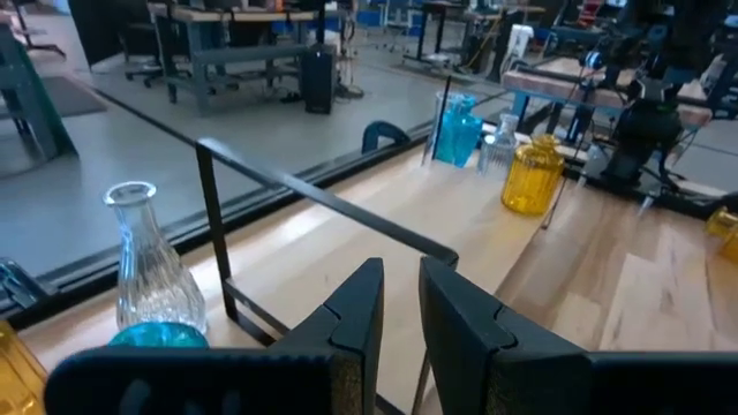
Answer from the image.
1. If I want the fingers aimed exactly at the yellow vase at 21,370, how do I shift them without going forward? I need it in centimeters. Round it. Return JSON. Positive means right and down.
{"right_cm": -23, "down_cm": 12}
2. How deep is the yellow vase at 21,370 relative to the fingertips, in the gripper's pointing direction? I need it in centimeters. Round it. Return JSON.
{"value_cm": 9}
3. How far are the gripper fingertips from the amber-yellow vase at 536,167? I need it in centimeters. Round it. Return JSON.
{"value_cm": 39}
